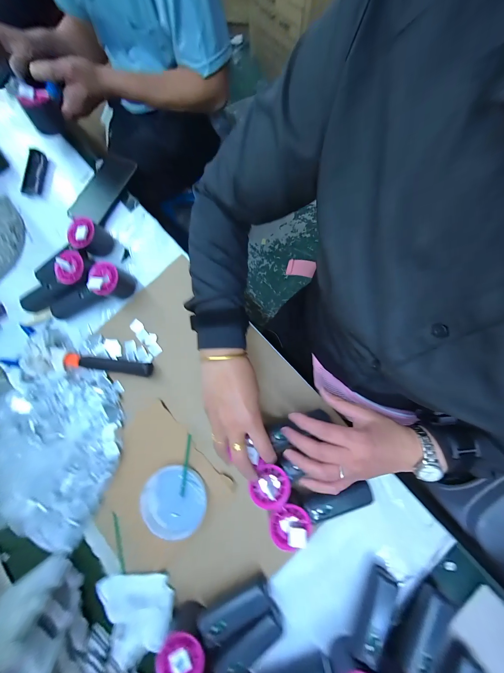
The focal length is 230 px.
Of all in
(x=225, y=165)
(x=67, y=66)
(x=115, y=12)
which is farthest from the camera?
(x=115, y=12)

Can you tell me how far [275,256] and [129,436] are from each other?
1.066 meters

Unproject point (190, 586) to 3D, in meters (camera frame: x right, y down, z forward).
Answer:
(-0.096, 0.389, 0.356)

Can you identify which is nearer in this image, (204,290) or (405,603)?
(204,290)

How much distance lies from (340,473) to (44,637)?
44.9 centimetres

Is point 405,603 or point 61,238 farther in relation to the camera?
point 61,238

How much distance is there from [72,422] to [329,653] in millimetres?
519

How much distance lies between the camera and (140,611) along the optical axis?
33.2cm

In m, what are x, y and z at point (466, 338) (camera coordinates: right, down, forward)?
(0.161, 0.002, 0.171)

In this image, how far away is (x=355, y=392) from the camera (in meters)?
0.394

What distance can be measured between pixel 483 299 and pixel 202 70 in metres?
0.730

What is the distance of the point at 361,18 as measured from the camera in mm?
130

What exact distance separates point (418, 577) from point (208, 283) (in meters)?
0.518

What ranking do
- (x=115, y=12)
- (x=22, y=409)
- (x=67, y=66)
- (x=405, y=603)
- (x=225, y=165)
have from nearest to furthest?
(x=225, y=165), (x=405, y=603), (x=22, y=409), (x=67, y=66), (x=115, y=12)

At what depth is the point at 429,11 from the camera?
0.391 ft

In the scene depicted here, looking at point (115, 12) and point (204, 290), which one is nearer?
point (204, 290)

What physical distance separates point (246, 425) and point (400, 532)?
0.309m

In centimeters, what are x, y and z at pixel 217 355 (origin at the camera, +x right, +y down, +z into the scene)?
(-4.2, 2.4, 27.8)

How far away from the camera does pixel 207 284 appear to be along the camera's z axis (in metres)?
0.277

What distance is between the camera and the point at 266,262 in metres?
1.216

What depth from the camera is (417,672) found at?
0.947ft

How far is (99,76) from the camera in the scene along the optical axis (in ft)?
1.572

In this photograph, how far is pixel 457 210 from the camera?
0.143m
